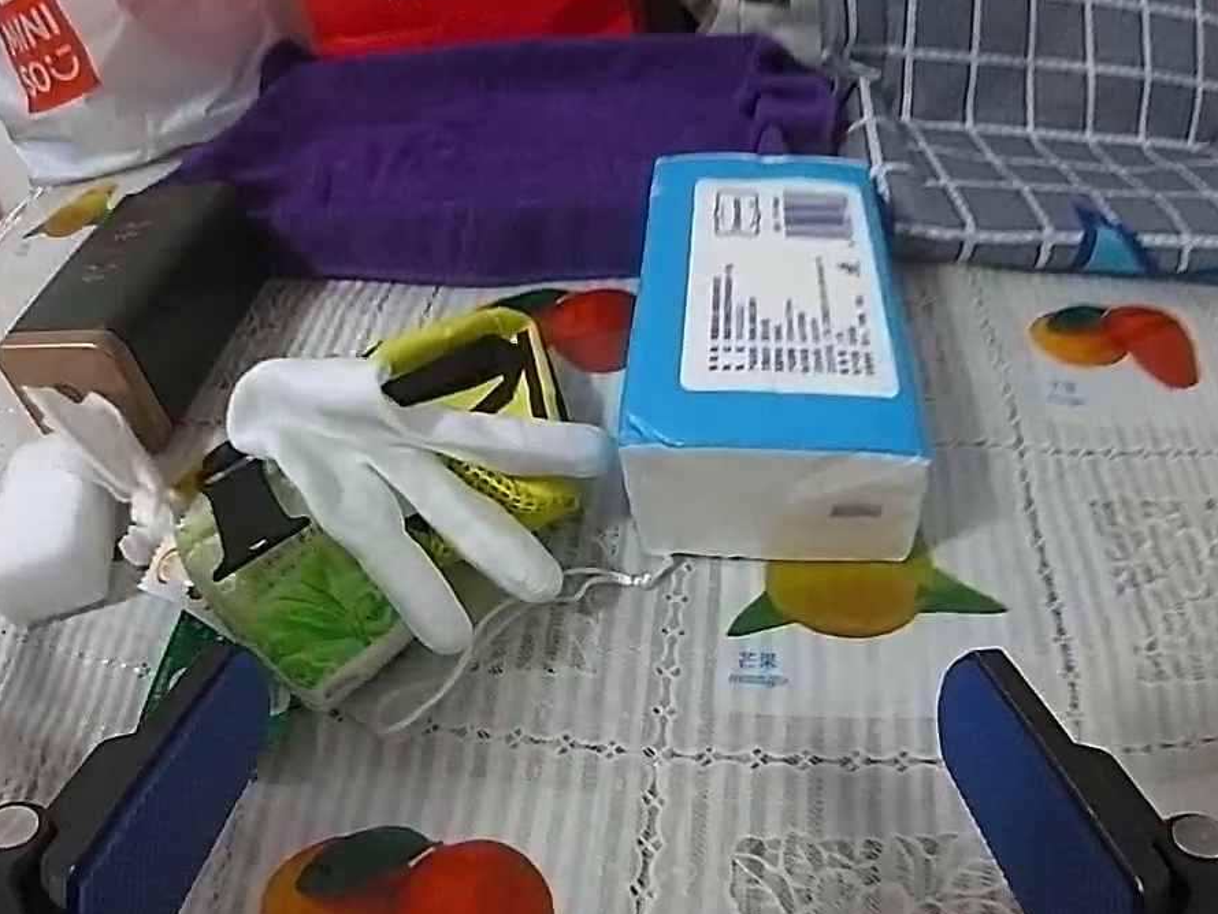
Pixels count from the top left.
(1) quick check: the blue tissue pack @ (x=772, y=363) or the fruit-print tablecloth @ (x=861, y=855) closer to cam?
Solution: The fruit-print tablecloth.
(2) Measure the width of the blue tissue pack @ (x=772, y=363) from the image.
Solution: About 8.7cm.
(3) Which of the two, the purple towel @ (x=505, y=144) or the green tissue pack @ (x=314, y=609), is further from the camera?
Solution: The purple towel.
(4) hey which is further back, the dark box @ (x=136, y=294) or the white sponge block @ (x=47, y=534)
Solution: The dark box.
